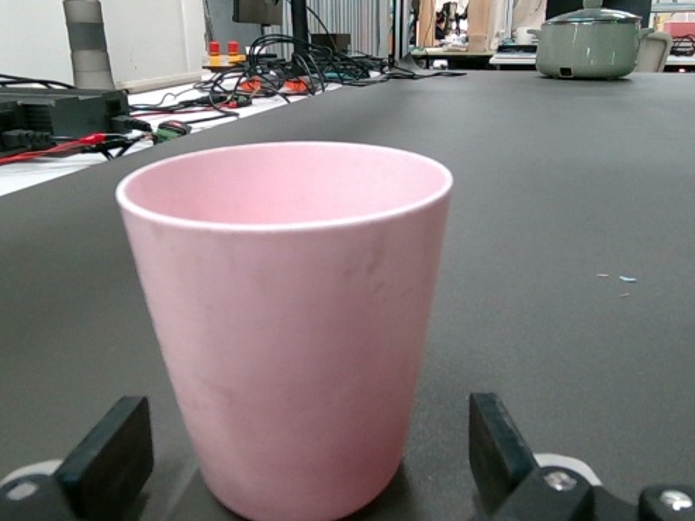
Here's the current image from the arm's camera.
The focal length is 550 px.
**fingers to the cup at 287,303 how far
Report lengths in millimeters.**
About 81 millimetres straight-line.

